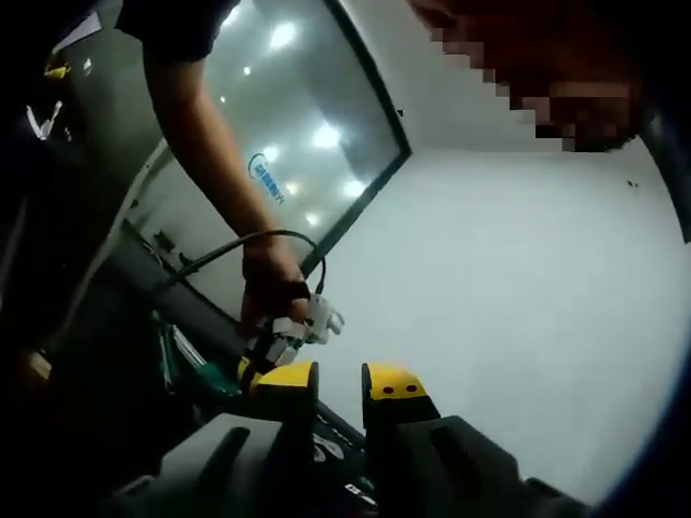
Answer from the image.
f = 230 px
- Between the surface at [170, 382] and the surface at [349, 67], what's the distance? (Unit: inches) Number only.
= 60.4
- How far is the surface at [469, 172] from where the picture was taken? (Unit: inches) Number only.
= 43.0
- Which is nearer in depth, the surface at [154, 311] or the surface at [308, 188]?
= surface at [154, 311]
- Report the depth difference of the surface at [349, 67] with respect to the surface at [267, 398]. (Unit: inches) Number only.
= 36.9
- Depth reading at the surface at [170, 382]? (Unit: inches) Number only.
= 5.4
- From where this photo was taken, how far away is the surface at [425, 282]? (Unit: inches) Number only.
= 31.1
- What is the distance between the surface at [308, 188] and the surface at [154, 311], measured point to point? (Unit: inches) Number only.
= 36.6
